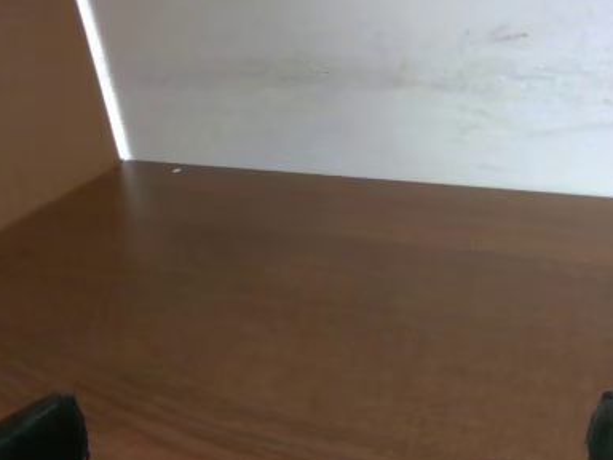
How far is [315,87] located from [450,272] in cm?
30.4

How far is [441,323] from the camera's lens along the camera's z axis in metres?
0.394

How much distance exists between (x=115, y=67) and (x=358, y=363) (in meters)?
0.569

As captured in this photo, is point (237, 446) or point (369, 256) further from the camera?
point (369, 256)

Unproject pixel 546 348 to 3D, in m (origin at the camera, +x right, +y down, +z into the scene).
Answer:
(0.172, 0.085, 0.358)

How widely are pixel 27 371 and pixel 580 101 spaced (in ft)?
1.859

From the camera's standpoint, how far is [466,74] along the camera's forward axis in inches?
22.16

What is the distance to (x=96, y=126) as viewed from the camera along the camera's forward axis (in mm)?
739

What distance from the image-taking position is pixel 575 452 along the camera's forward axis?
0.924ft

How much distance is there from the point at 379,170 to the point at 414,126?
7.3 centimetres

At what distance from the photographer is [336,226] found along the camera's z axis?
0.550m

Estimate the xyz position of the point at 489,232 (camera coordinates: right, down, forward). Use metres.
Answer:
(0.185, 0.002, 0.512)

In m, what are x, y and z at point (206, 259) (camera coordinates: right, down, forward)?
(-0.096, 0.029, 0.512)

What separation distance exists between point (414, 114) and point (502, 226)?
173 mm

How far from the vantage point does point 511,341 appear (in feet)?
1.207

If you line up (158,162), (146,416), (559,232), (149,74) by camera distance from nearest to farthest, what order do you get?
1. (146,416)
2. (559,232)
3. (149,74)
4. (158,162)

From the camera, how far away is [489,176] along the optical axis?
60.4 centimetres

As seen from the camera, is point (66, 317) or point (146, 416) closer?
point (146, 416)

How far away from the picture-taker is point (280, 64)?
640mm

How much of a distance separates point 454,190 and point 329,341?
29.8 cm

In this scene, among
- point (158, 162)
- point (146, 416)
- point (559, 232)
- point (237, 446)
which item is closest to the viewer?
point (237, 446)

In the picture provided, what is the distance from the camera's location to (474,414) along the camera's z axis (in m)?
0.313

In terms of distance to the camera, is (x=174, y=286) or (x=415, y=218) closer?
(x=174, y=286)
